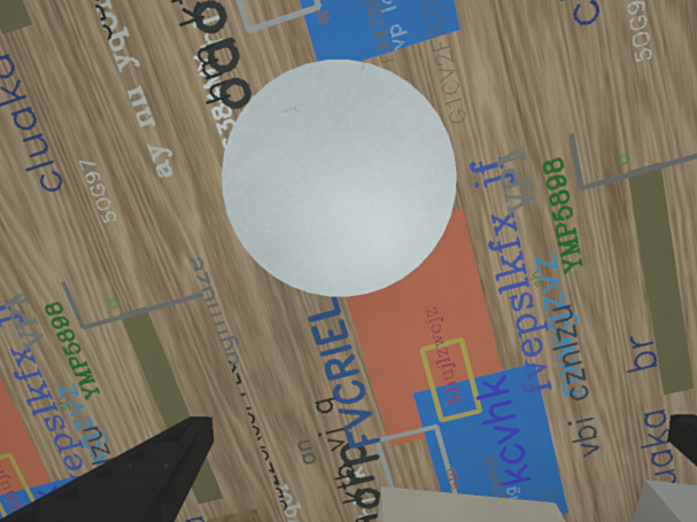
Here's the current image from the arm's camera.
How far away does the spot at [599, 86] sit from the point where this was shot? around 14.1 centimeters
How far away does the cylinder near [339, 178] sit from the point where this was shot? around 8.6 centimeters
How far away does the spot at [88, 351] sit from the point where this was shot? around 16.6 centimeters
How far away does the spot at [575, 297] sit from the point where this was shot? around 15.7 centimeters
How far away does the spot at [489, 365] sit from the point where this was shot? around 16.3 centimeters
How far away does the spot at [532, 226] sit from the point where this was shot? around 15.2 centimeters
